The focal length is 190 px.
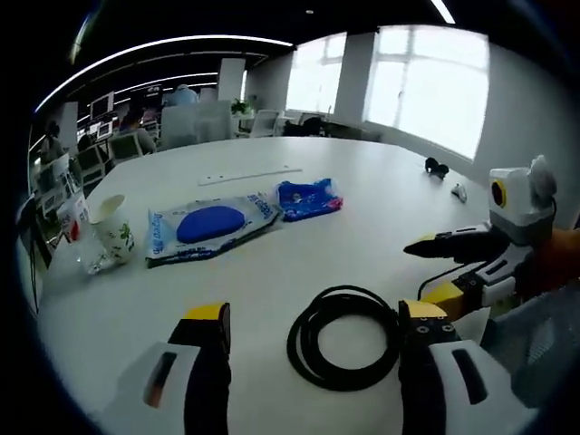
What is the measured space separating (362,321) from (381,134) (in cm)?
277.6

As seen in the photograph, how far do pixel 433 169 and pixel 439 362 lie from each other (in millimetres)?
1084

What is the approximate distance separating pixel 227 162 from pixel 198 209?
325mm

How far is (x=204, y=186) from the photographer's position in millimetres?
402

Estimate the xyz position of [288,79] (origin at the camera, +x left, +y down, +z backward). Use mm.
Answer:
(458, -3414, -3587)

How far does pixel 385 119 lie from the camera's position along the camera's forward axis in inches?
90.58

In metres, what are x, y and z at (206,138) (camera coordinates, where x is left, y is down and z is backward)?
(0.594, -0.500, -0.927)

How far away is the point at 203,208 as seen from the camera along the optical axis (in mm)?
291

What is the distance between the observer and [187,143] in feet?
2.875

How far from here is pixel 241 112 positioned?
294.3 cm

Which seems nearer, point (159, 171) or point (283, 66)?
point (159, 171)

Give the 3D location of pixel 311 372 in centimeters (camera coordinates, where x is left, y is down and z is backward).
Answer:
(-0.3, 12.7, -12.8)

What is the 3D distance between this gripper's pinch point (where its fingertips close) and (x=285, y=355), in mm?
71

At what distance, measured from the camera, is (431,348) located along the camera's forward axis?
2.25 inches

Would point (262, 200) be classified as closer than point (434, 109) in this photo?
Yes

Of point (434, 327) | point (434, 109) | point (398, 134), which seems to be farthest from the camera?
point (398, 134)

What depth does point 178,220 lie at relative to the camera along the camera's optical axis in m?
0.257

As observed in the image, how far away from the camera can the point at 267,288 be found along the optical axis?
0.203 m

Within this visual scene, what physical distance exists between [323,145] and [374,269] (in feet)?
2.735

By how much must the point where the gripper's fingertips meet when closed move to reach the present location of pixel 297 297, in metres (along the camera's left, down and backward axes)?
(0.009, 0.030, -0.074)

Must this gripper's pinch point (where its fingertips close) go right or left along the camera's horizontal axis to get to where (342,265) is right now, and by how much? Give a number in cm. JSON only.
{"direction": "right", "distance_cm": 4.8}

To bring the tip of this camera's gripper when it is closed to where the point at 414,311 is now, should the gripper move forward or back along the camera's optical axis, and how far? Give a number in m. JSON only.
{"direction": "back", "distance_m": 0.035}

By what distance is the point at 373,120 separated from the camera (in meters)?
2.471

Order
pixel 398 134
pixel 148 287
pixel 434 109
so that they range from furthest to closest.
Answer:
pixel 398 134
pixel 434 109
pixel 148 287

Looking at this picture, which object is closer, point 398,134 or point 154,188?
point 154,188

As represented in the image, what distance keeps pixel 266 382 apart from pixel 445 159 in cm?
250.7

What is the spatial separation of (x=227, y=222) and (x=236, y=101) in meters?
3.735
